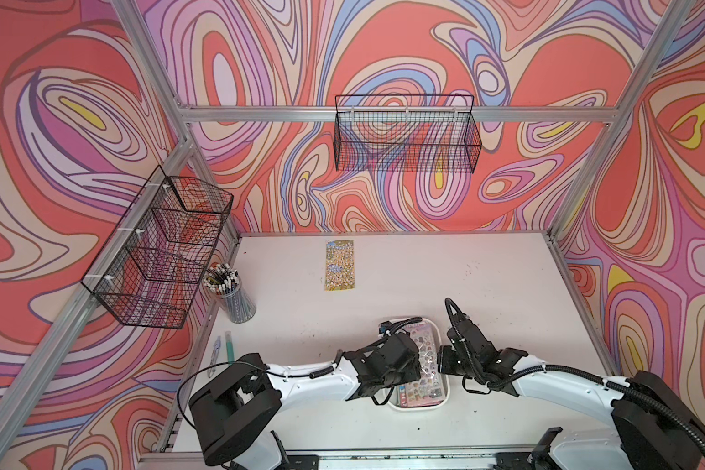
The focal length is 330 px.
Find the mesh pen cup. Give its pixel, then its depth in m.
(240, 309), 0.957 m
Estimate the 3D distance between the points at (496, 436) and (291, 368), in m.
0.55
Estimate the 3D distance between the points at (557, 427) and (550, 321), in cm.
39.1
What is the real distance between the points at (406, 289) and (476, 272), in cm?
24.9
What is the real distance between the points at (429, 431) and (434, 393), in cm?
9.5
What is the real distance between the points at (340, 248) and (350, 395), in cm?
65.7
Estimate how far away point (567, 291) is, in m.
1.07
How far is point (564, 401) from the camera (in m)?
0.54
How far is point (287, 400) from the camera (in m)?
0.47
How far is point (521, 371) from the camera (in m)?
0.58
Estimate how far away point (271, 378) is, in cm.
47.2
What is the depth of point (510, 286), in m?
1.08
